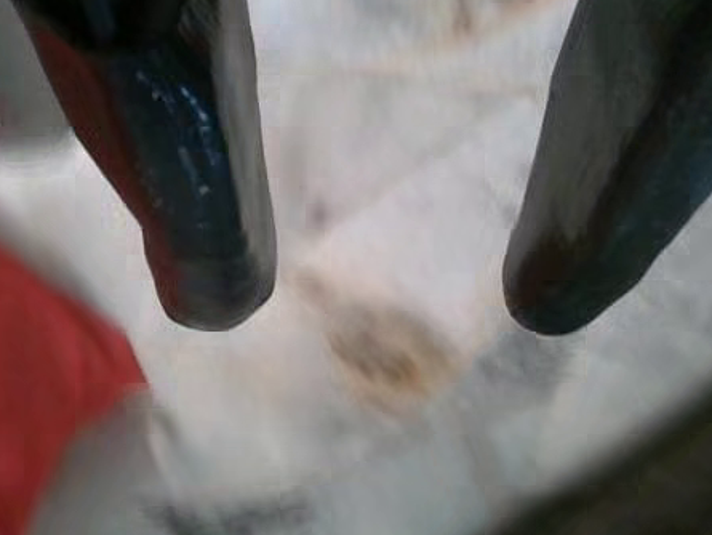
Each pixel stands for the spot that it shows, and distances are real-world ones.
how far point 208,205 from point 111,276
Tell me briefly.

23.0 inches or so.

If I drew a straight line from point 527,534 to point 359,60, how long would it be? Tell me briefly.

Looks like 25.6 inches.

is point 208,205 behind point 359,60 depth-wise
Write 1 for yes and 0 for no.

0

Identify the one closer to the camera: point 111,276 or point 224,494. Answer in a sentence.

Point 111,276 sits closer.

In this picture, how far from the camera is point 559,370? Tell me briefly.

Roughly 31.7 inches.

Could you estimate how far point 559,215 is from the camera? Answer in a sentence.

It's about 3.3 inches away.

